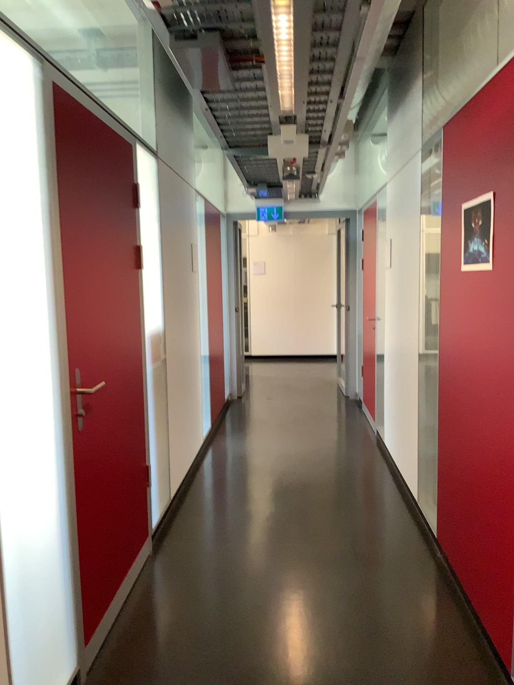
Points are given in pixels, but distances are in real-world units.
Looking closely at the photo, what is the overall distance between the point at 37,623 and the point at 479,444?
166 cm

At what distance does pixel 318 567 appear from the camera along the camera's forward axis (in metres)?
2.84

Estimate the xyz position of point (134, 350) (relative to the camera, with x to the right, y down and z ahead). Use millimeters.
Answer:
(-618, 50, 2840)

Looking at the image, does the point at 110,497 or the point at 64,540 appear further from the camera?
the point at 110,497

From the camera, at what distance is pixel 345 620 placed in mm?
2408

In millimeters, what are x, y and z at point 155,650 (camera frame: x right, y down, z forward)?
(-404, 1218, 2244)

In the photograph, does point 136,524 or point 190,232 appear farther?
point 190,232

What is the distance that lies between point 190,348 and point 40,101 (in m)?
2.73

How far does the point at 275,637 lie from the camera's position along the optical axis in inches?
91.0

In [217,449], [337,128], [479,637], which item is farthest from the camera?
[217,449]

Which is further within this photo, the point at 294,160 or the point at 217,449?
the point at 217,449

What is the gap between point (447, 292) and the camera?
106 inches

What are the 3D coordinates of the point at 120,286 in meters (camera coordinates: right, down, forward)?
(-0.63, -0.25, 2.60)

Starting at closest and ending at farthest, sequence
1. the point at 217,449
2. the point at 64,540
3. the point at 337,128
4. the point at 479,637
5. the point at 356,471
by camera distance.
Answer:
1. the point at 64,540
2. the point at 479,637
3. the point at 337,128
4. the point at 356,471
5. the point at 217,449

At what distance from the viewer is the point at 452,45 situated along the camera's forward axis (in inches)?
125

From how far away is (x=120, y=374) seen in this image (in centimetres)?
262

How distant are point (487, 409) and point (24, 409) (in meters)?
1.59

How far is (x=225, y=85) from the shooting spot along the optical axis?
254cm

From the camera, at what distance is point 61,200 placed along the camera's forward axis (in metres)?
1.94

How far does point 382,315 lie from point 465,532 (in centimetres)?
242

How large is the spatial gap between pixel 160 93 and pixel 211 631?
11.4 feet

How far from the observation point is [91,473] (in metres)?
2.20

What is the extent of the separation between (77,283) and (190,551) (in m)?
1.65
